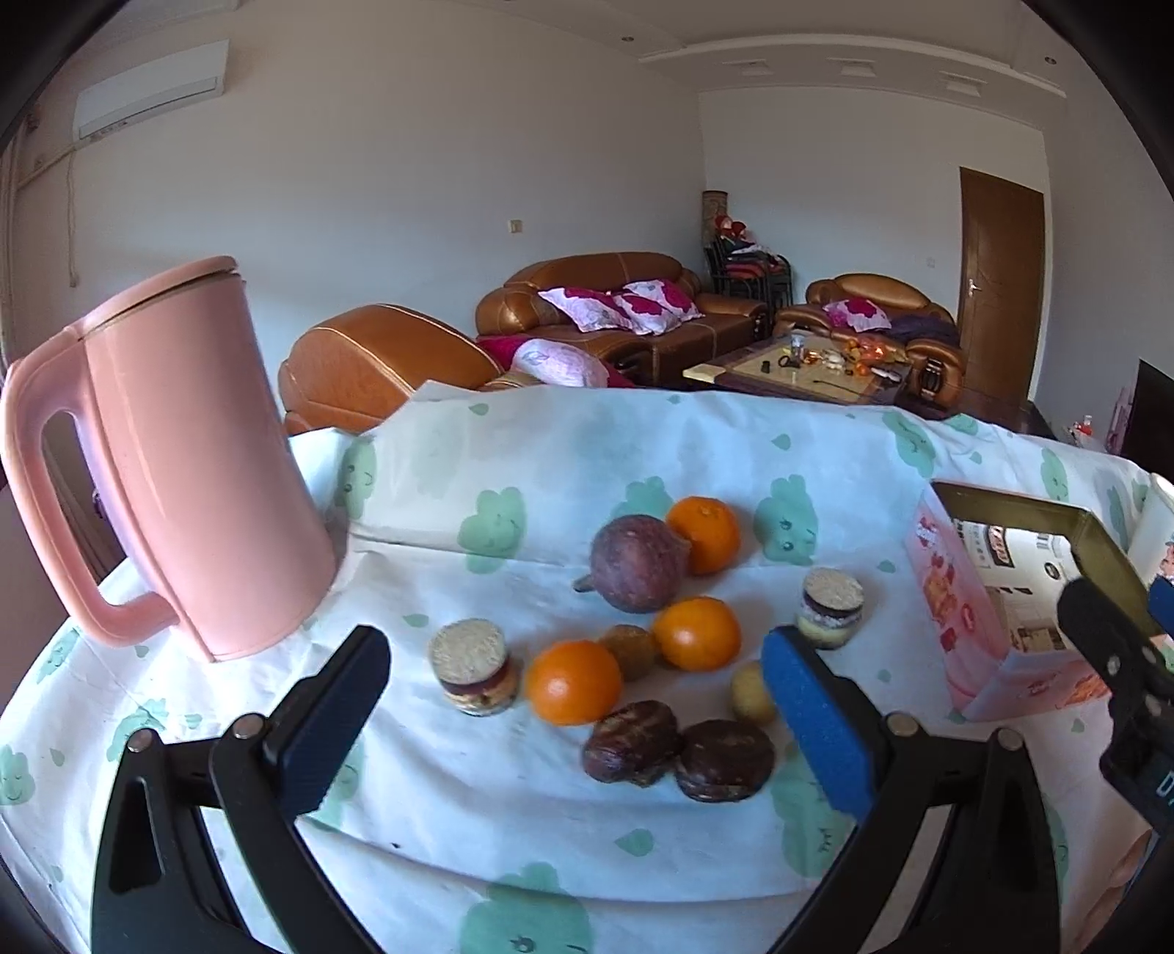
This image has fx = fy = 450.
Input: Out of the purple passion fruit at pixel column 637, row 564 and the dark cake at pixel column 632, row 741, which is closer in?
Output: Of the purple passion fruit at pixel column 637, row 564 and the dark cake at pixel column 632, row 741, the shallower in depth is the dark cake.
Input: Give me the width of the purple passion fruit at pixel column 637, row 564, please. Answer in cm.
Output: Width-wise, the purple passion fruit at pixel column 637, row 564 comes in at 4.9 cm.
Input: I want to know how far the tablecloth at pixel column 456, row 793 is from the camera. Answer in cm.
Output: The tablecloth at pixel column 456, row 793 appears at a camera distance of 14.5 cm.
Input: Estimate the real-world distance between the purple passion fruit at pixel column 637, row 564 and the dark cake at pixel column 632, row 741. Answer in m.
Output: The straight-line distance between the purple passion fruit at pixel column 637, row 564 and the dark cake at pixel column 632, row 741 is 0.089 m.
